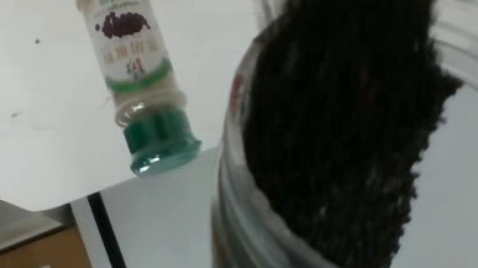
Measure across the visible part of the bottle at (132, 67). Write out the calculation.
Actual size ≈ 3.4 cm
Endpoints: (105, 77), (168, 56)
Size in pixels = √((168 − 105)² + (77 − 56)²) = 66 px
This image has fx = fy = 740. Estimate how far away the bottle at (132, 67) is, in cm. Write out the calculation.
Depth = focal length × actual size ÷ size in pixels = 740 × 3.4 ÷ 66 = 38.1 cm
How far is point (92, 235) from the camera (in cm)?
102.7
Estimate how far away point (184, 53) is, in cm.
52.5
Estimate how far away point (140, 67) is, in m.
0.369
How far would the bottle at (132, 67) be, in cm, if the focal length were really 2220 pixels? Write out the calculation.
Depth = focal length × actual size ÷ size in pixels = 2220 × 3.4 ÷ 66 = 114.4 cm
